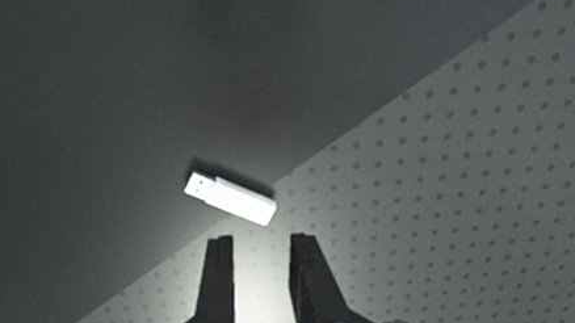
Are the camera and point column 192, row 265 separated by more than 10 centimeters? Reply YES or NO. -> YES
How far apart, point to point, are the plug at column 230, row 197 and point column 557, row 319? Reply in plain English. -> The plug at column 230, row 197 and point column 557, row 319 are 24.1 centimeters apart.
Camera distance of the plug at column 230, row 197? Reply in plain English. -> Measured from the camera, the plug at column 230, row 197 is 20.1 centimeters away.
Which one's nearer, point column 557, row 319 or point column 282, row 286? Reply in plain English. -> Of point column 557, row 319 and point column 282, row 286, the shallower in depth is point column 282, row 286.
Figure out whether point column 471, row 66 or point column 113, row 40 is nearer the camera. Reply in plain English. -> Of point column 113, row 40 and point column 471, row 66, the lower depth value goes to point column 113, row 40.
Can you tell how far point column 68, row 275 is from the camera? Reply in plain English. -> The depth at point column 68, row 275 is 21.6 centimeters.
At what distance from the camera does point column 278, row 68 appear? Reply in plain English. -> Point column 278, row 68 sits 18.6 centimeters from the camera.
